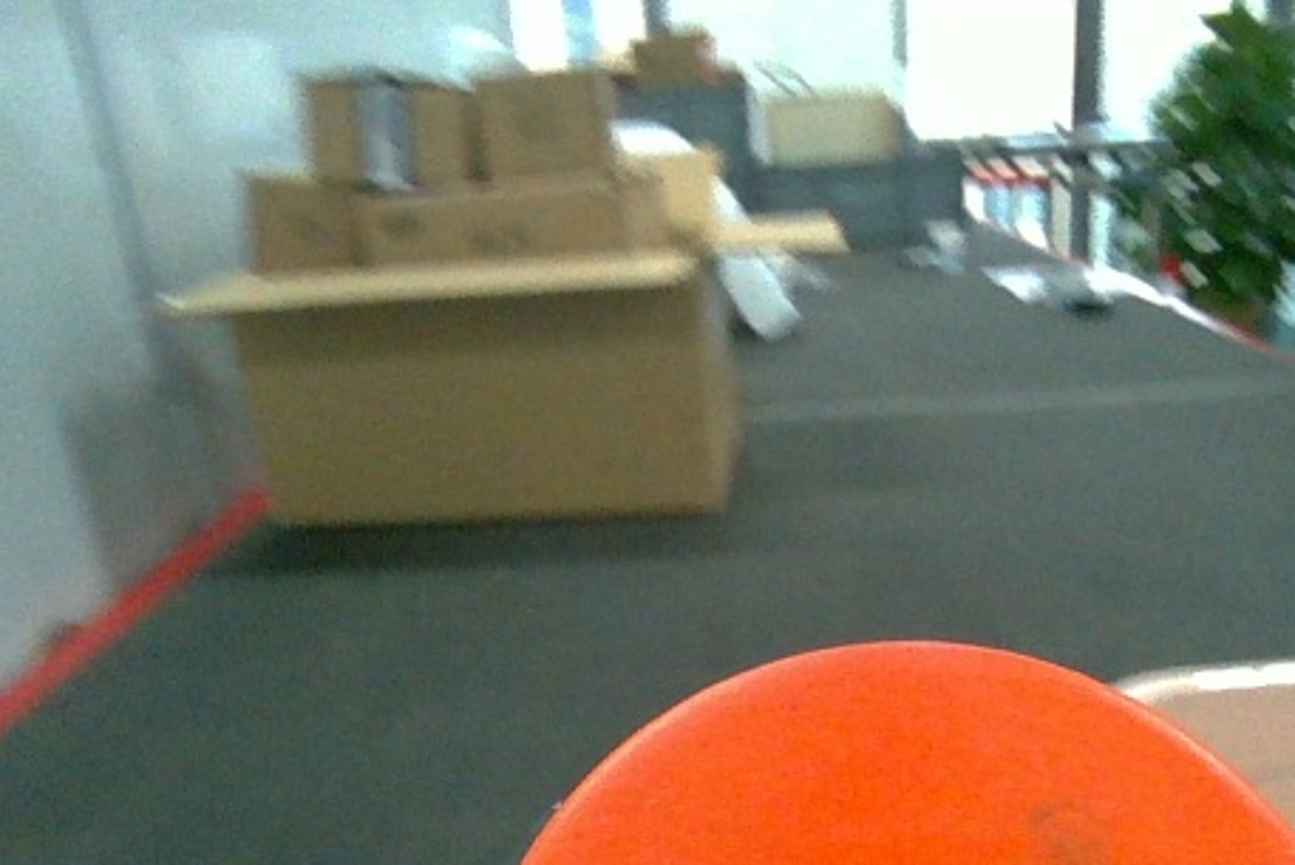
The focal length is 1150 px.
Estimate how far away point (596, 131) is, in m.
1.027
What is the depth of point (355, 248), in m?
1.094
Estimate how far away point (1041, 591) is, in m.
0.902
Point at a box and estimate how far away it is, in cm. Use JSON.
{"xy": [545, 123], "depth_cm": 104.4}
